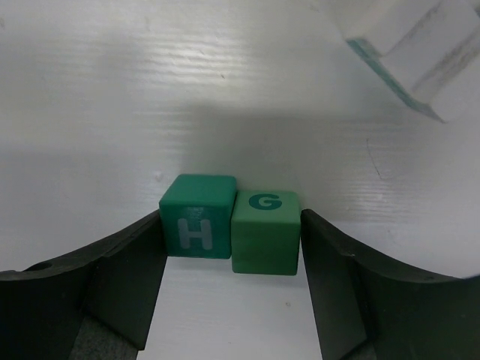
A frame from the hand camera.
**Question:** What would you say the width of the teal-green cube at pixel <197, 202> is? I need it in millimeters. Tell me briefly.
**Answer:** I'd put it at 30 millimeters.

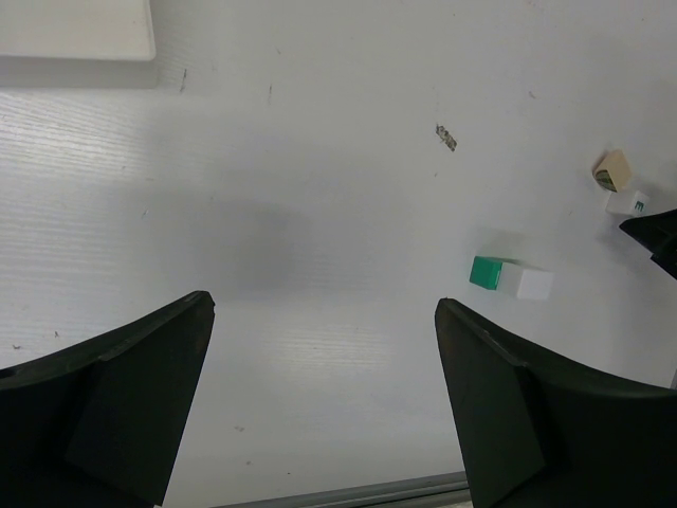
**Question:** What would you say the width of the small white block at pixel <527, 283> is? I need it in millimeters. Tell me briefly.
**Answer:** I'd put it at 32 millimeters.

